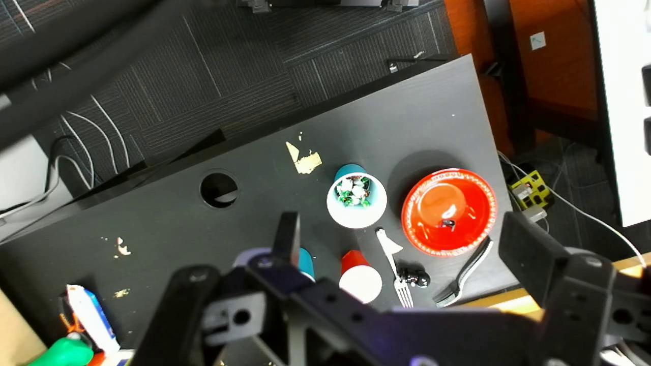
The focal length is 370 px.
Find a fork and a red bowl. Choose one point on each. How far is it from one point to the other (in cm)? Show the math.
Fork: pixel (392, 248), depth ≈ 77.4 cm
Red bowl: pixel (450, 202), depth ≈ 75.4 cm
Gap across the image ≈ 15.0 cm
Depth gap = 77.4 - 75.4 = 2.0 cm
Total distance = √(gap across the image² + depth gap²) = √(15.0² + 2.0²) = 15.1 cm
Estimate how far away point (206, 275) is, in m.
0.11
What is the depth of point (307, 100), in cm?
139.3
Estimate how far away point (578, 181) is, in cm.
157.3
